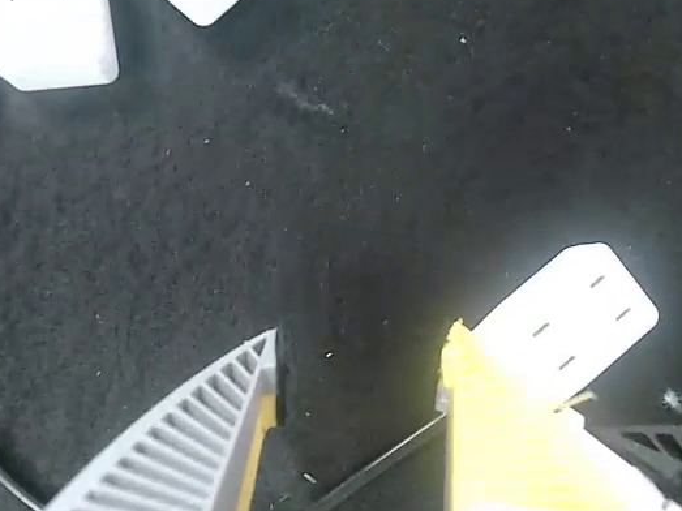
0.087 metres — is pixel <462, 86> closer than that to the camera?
No.

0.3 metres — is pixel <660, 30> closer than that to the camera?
Yes.

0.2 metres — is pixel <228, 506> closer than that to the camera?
Yes.

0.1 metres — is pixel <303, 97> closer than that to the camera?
No.

